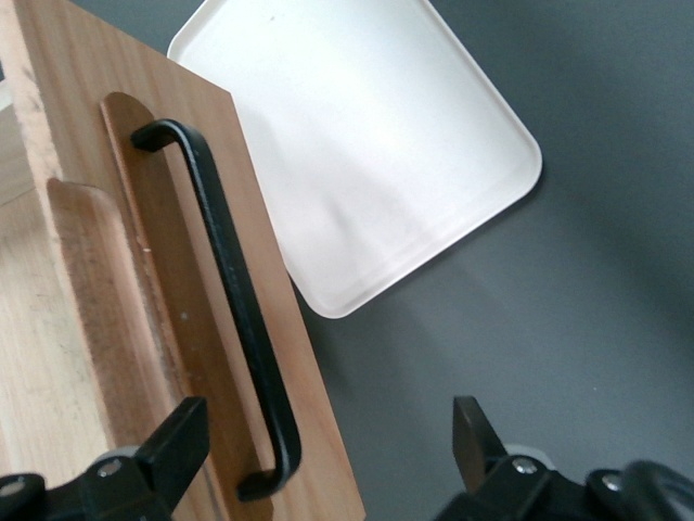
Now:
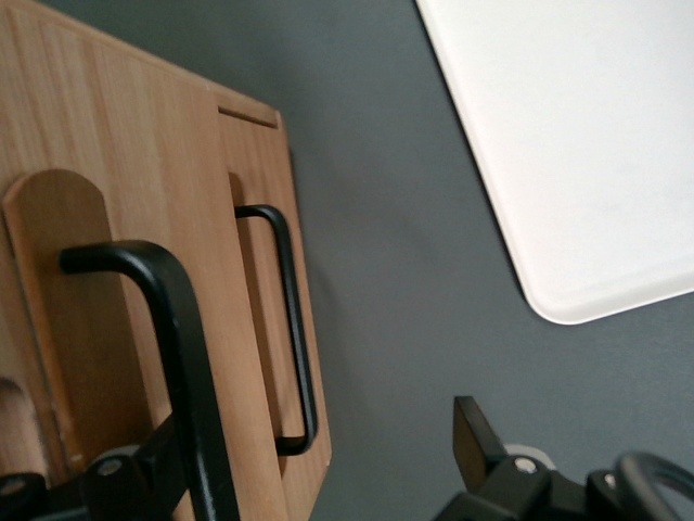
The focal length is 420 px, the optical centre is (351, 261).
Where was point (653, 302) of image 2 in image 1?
[394, 285]
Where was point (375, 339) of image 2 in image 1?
hidden
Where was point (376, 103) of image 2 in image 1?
hidden
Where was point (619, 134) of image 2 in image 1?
[331, 167]
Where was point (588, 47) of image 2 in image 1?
[295, 116]
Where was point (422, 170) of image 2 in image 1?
hidden
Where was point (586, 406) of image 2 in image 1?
[378, 384]
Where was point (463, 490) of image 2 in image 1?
on the gripper
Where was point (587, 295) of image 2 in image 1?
[348, 291]
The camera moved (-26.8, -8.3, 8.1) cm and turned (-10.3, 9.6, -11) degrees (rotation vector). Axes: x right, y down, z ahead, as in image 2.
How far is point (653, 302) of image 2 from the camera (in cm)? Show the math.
In image 1: (394, 285)
Lens distortion: small
Corrected for the turn = (394, 285) rotated by (10.3, -9.6, 11) degrees = (326, 211)
Shift in x = 326 - 653 = -327 px
Pixels from centre = 326 - 351 = -25 px
Depth = (focal length × move right - pixels from centre × move ahead) / shift = (420 × (-26.8) - (-25) × 8.1) / (-327) = (-11256 - (-202.5)) / (-327) = -11053.5 / (-327) = 33.8 cm
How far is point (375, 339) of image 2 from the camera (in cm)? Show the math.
In image 1: hidden, so can't triangulate
Estimated depth ≈ 39.1 cm
